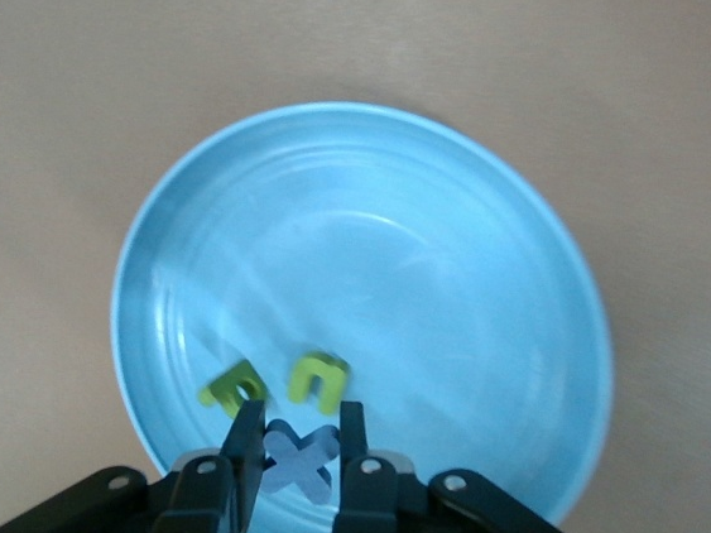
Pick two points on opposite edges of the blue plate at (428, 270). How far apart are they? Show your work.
Actual size ≈ 19.1 cm
Edges: (117, 269), (607, 331)
Size in pixels = sqrt((607 - 117)^2 + (331 - 269)^2) = 494 px
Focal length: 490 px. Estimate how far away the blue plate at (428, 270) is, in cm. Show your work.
Distance from the camera = focal length * actual size / size in pixels = 490 * 19.1 / 494 = 18.9 cm
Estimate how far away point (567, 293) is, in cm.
16.9
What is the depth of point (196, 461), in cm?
12.1
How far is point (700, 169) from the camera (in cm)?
16.9
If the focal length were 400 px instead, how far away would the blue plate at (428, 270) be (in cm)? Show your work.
Distance from the camera = focal length * actual size / size in pixels = 400 * 19.1 / 494 = 15.5 cm
